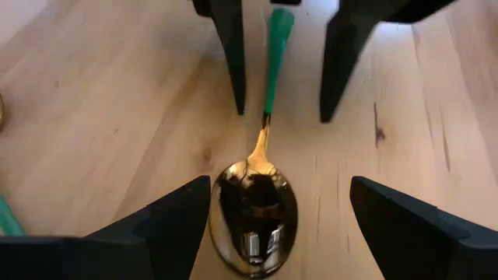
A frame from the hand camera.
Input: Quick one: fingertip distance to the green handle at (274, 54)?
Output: About 0.11 metres
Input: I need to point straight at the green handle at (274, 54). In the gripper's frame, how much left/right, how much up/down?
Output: 0.01 metres right, 0.05 metres up
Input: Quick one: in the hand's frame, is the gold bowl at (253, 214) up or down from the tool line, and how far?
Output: 0.02 metres down
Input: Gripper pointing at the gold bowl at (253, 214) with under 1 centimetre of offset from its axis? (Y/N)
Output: N
